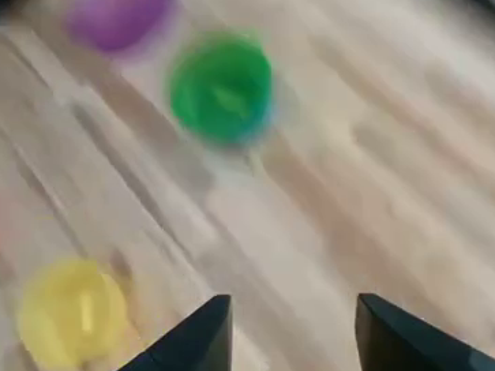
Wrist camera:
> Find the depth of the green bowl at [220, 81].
53.0 centimetres.
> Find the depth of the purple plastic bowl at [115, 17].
59.9 centimetres.
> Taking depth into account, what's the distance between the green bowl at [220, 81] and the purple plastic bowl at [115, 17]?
20.0 centimetres.
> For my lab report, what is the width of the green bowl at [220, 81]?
12.1 centimetres.
